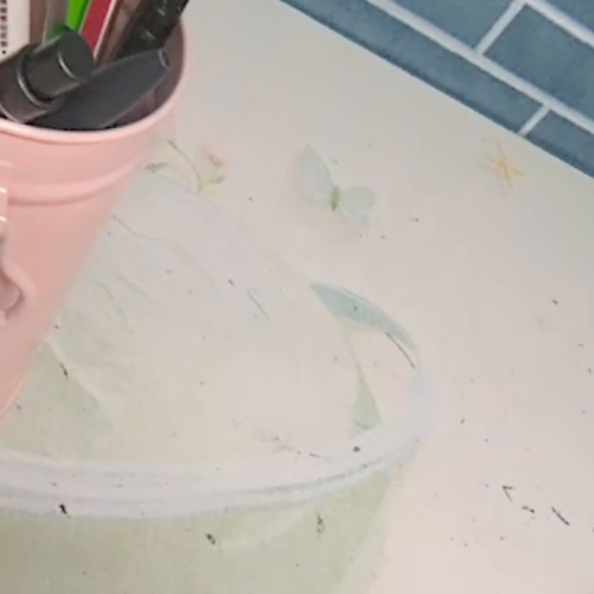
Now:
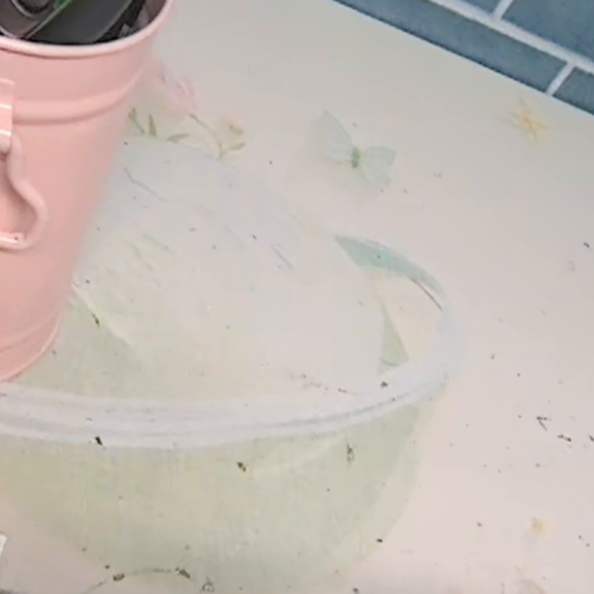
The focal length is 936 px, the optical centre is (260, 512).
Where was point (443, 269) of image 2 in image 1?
[417, 323]
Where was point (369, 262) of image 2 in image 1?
[345, 314]
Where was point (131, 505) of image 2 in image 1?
[95, 583]
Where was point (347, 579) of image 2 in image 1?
out of view
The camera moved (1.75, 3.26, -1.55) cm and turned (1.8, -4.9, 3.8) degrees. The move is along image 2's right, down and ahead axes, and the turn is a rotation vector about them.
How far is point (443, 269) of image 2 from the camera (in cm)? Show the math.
In image 1: (417, 323)
Lens distortion: small, but non-square pixels can throw off triangulation
Depth ≈ 42.8 cm
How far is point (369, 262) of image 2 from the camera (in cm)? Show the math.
In image 1: (345, 314)
Lens distortion: small, but non-square pixels can throw off triangulation
Depth ≈ 40.6 cm
